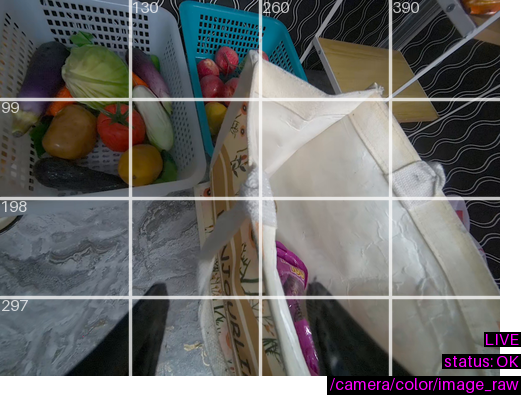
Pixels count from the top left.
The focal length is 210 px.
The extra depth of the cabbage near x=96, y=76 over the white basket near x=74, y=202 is 2.7 inches.
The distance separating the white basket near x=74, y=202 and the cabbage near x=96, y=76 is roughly 7.6 inches.
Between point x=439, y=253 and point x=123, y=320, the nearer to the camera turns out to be point x=123, y=320.
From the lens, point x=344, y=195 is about 11.1 inches away.
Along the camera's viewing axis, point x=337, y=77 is 16.2 inches out.
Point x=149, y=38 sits 15.8 inches from the camera.
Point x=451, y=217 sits 8.9 inches from the camera.
